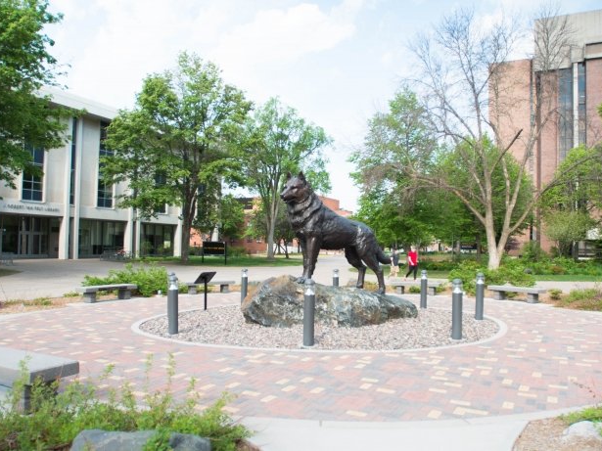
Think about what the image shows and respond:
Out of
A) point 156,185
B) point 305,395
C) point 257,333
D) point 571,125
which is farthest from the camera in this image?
point 156,185

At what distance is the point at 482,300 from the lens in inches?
418

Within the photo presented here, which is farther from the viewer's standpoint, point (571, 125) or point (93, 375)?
point (571, 125)

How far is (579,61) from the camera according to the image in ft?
168

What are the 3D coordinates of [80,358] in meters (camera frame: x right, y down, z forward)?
(-3.02, 1.83, 6.88)

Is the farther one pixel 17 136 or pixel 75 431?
pixel 17 136

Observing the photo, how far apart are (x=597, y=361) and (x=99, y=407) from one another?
6.54 meters

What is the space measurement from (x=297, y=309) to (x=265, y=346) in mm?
1590

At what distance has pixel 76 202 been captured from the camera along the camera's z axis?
136 ft

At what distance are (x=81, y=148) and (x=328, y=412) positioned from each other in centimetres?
4250

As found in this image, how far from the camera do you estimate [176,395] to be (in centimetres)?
522

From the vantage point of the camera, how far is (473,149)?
26.1m

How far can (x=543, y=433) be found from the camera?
408 centimetres

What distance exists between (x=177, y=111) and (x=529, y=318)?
29.3 metres

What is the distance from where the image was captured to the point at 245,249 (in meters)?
59.6

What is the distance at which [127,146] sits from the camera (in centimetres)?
3415

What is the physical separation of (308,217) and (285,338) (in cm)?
274

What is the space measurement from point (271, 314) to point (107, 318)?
382 cm

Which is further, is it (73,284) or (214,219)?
(214,219)

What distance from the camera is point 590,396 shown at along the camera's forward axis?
524cm

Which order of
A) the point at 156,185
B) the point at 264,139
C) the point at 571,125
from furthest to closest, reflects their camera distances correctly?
the point at 264,139
the point at 156,185
the point at 571,125

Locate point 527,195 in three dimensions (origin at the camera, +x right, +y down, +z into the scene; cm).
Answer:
(1826, -245, 3903)

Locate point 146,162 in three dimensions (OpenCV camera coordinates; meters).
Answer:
(-10.78, -4.39, 34.83)
